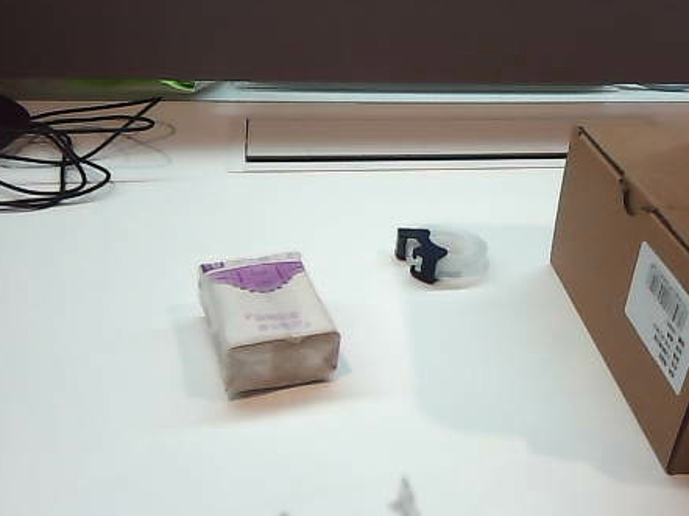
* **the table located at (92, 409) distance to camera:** 12.9 inches.
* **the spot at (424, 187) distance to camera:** 20.7 inches.
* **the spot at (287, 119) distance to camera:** 25.0 inches.
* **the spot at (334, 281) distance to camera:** 16.4 inches.
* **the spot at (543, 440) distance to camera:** 12.2 inches.
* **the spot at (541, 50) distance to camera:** 25.9 inches.
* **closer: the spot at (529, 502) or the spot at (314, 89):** The spot at (529, 502).
